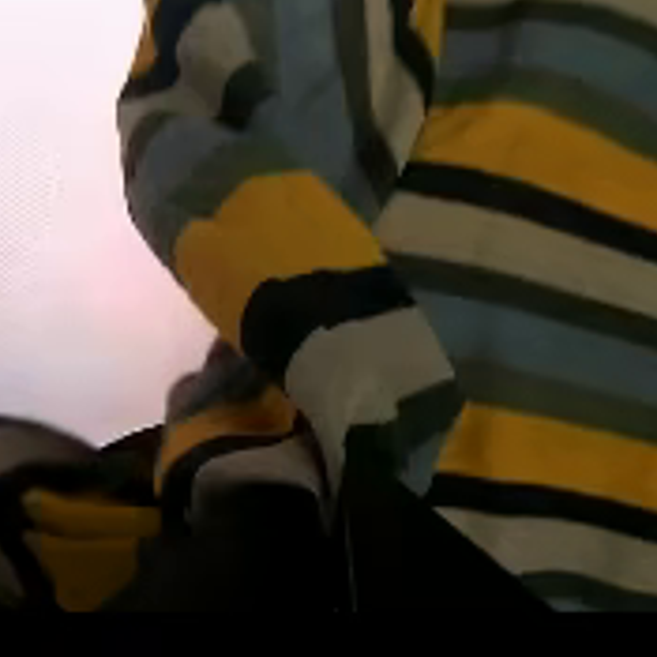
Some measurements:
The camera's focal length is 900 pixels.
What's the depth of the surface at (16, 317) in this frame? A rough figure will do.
It's roughly 30 cm from the lens.
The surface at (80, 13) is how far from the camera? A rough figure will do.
31 cm from the camera.
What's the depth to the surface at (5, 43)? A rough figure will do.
That's 29 cm.
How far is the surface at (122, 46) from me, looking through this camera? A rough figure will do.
Maybe 32 cm.
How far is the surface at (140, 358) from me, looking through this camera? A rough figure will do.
Estimated at 33 cm.
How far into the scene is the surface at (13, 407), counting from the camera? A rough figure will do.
Roughly 30 cm.
